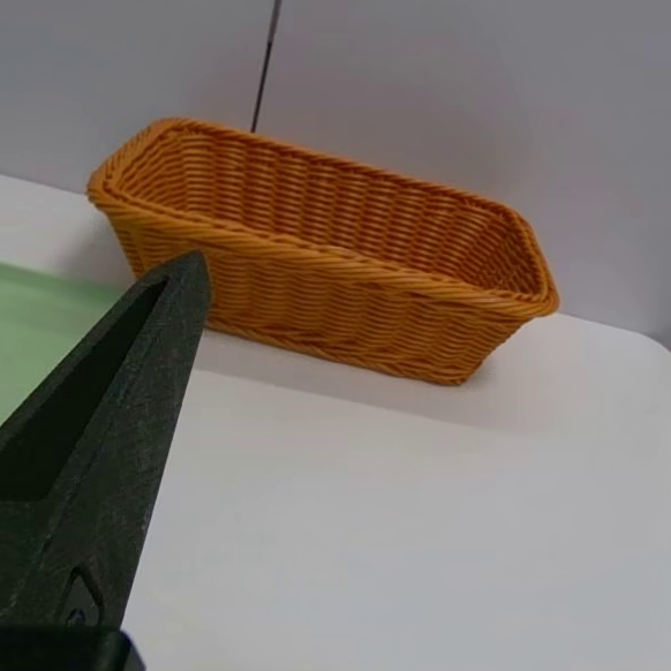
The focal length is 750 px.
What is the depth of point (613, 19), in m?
0.560
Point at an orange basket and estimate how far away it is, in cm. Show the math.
Pixel: (378, 270)
Edge pixels: (88, 192), (543, 315)
Size in the image = √((543 − 88)² + (315 − 192)²) = 471 px
True size ≈ 27.1 cm
Depth = focal length × true size ÷ size in the image = 750 × 27.1 ÷ 471 = 43.2 cm
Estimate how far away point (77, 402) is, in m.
0.087
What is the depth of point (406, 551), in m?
0.367
